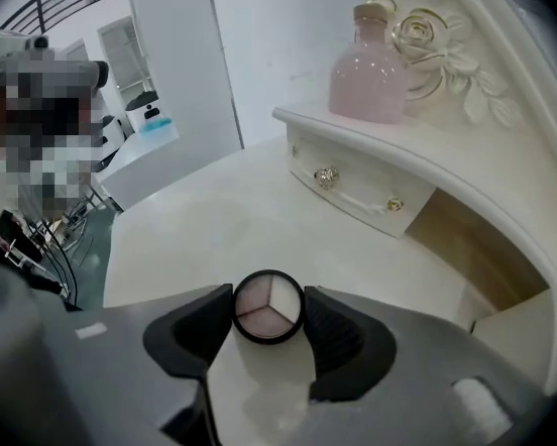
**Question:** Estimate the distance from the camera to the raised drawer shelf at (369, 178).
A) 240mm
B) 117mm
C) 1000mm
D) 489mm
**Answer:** B

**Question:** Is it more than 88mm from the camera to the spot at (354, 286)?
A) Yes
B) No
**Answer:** A

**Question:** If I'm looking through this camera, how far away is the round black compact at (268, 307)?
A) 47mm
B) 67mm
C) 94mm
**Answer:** C

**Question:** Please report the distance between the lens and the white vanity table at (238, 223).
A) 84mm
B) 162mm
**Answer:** B

